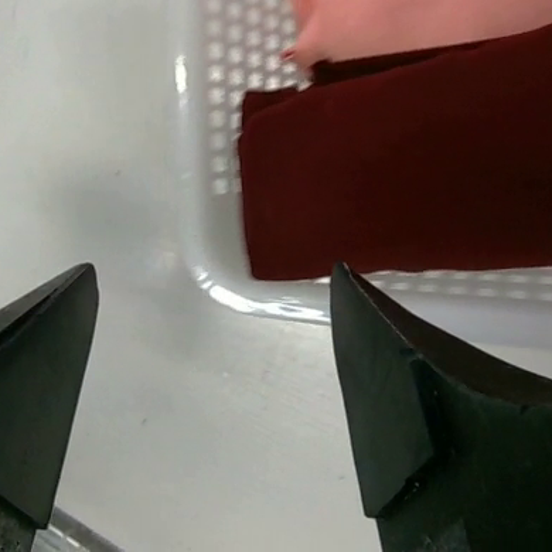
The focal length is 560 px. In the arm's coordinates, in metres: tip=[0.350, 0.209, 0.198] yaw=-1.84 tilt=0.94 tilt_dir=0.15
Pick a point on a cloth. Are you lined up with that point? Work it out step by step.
Cloth: at (517, 149)
Going straight down, the gripper lands at: (314, 249)
Offset right in the image: about 0.070 m
Offset up in the image: about 0.036 m
Image right, in the arm's axes = (cos(yaw), sin(yaw)) = (cos(-1.84), sin(-1.84)) = (-0.266, -0.964)
Image up, in the arm's axes = (-sin(yaw), cos(yaw)) = (0.964, -0.266)
Move = offset right * image right + offset up * image up = 0.070 * (-0.266, -0.964) + 0.036 * (0.964, -0.266) = (0.016, -0.077) m
Goal = tip + move = (0.350, 0.209) + (0.016, -0.077) = (0.366, 0.132) m
Distance to move = sqrt(0.016^2 + (-0.077)^2) = 0.079 m
Lined up (within 0.02 m)? 0.079 >= 0.02, so no
